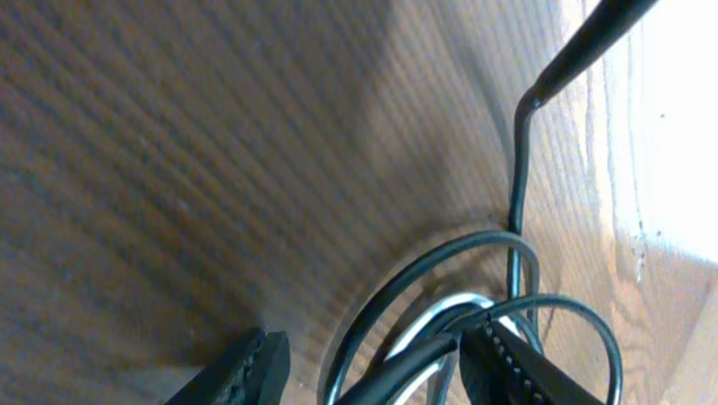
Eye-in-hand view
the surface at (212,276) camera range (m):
0.087
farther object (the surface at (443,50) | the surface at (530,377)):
surface at (443,50)
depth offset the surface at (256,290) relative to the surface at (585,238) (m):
-0.126
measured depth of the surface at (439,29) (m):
0.108
